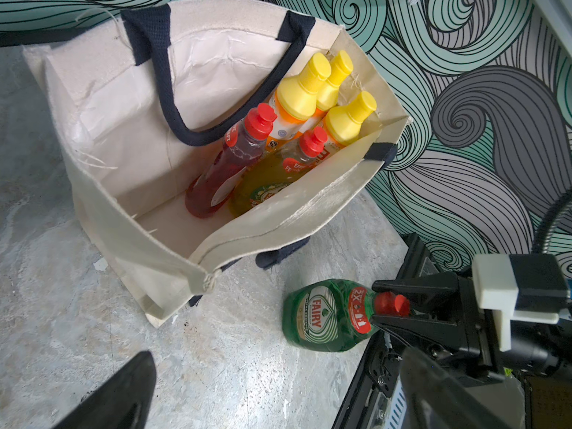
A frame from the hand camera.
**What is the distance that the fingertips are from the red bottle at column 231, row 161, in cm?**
About 23.0 cm.

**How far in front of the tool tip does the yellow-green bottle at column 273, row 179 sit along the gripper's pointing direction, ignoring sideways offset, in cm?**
About 26.0 cm.

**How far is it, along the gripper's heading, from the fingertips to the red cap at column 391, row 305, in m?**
About 0.136 m.

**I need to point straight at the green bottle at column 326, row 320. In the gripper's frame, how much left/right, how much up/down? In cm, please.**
Right 6.7 cm, then down 18.1 cm.

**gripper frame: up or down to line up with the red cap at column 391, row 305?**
Down.

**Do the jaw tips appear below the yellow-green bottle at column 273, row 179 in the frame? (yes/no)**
Yes.

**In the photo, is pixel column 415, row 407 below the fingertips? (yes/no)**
Yes.

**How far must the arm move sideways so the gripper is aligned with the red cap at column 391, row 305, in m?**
Right 0.124 m.

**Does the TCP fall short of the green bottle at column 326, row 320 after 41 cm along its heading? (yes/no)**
No.

